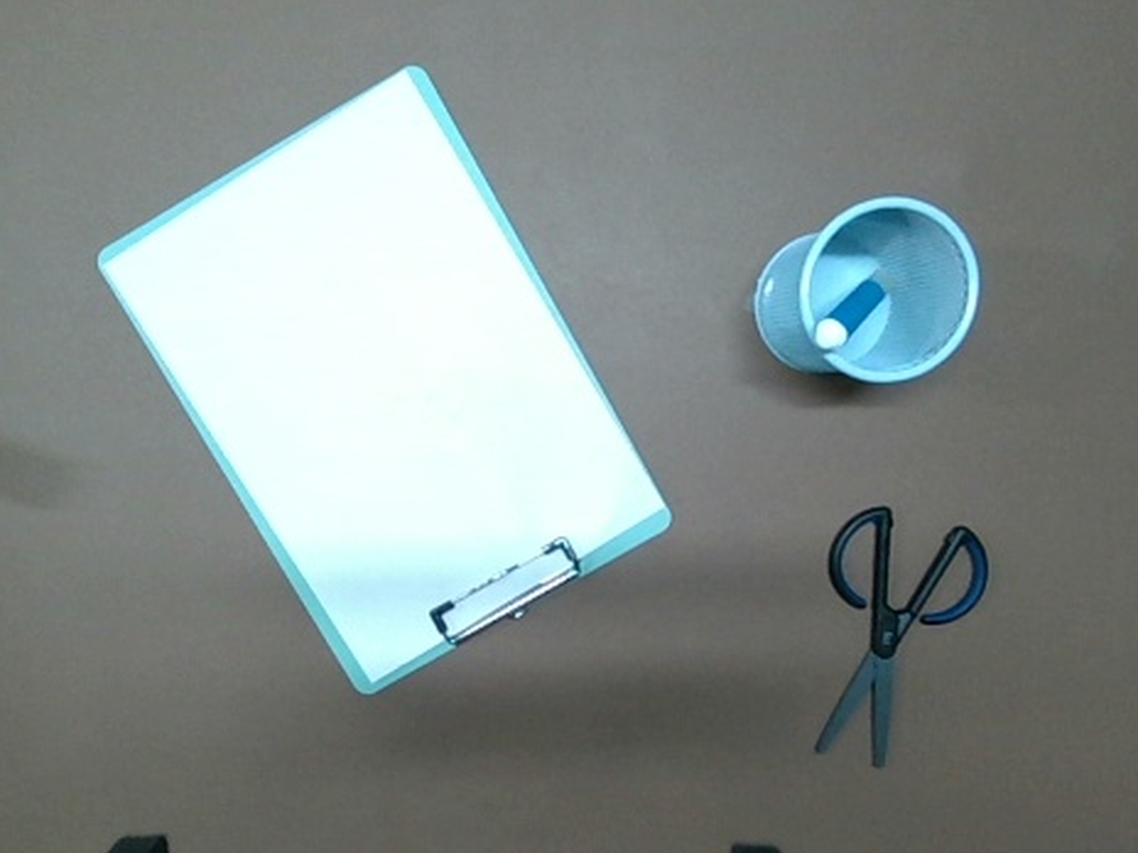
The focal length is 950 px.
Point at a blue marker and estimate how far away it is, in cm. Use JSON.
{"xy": [862, 302], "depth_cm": 49.7}
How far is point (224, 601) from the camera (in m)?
0.583
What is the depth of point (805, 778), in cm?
59.7
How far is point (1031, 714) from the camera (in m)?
0.592
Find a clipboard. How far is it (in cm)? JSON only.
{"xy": [344, 310], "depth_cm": 56.0}
